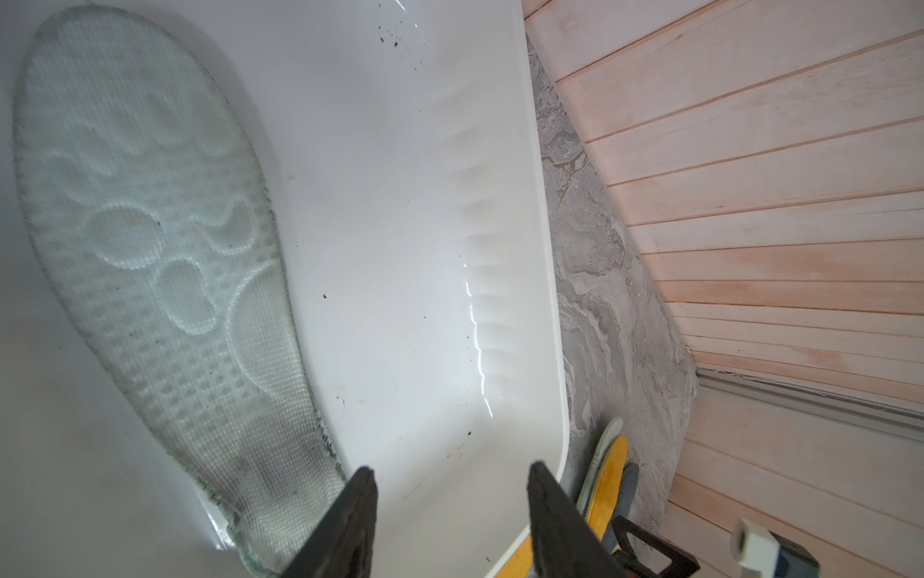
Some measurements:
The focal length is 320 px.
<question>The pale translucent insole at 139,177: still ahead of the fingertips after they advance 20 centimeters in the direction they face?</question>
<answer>Nope.</answer>
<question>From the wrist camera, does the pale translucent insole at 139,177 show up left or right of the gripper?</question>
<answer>left</answer>
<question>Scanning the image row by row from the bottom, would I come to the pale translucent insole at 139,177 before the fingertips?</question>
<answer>Nope.</answer>
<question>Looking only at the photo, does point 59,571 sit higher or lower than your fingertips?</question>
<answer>Lower.</answer>
